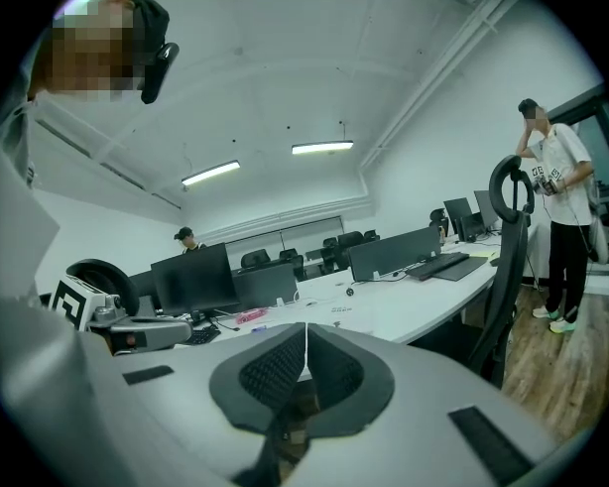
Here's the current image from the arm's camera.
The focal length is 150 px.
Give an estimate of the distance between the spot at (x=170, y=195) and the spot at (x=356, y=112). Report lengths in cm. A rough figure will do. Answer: Estimated: 486 cm.
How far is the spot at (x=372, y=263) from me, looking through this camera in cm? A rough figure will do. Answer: Estimated at 93 cm.
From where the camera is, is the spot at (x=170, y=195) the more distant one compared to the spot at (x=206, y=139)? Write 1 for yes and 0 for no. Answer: 1
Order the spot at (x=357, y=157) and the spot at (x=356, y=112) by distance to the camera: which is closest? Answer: The spot at (x=356, y=112) is the nearer one.
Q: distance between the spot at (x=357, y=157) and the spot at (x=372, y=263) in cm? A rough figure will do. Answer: ~380 cm
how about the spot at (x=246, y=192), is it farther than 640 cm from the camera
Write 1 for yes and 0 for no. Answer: 0
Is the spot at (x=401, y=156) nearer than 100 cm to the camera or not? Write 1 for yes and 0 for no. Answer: 0
